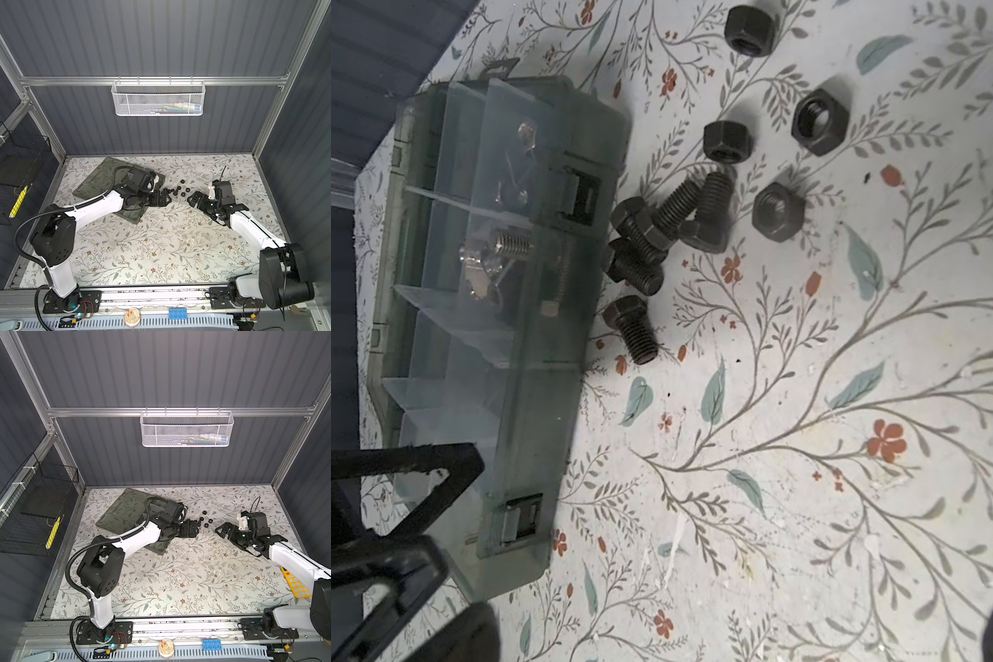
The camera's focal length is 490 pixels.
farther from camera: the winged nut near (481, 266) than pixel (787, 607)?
Yes
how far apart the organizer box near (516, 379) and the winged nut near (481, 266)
Approx. 7.4 cm
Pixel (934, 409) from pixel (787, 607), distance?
Approx. 10.6 cm
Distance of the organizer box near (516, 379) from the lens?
Approx. 29.9 cm
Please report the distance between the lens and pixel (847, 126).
Approx. 19.6 cm
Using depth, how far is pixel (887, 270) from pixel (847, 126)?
Approx. 6.0 cm
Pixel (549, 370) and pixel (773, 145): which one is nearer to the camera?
Pixel (773, 145)
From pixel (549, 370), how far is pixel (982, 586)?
Approx. 24.7 cm
